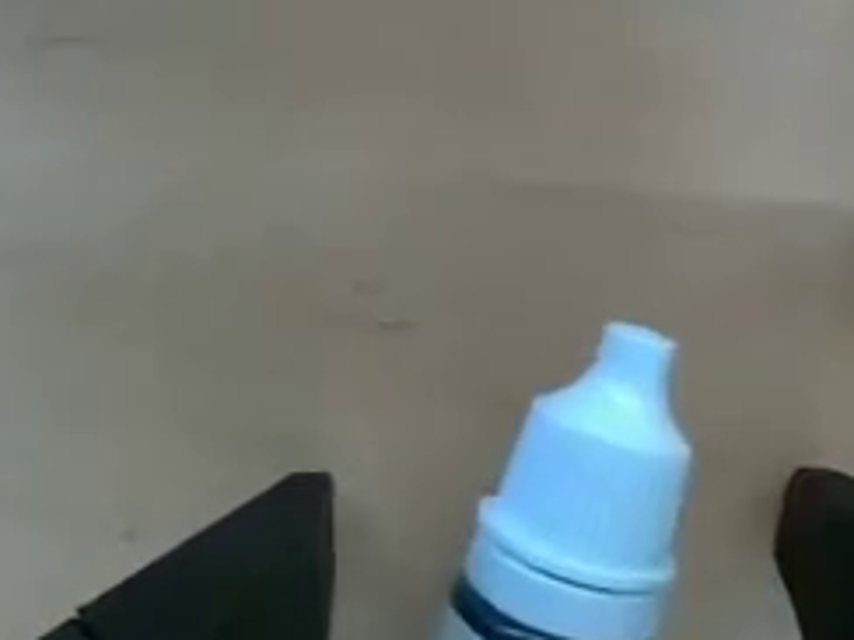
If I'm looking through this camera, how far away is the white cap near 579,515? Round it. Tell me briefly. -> I'd estimate 0.09m.
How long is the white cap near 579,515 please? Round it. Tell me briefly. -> Estimated 0.02m.
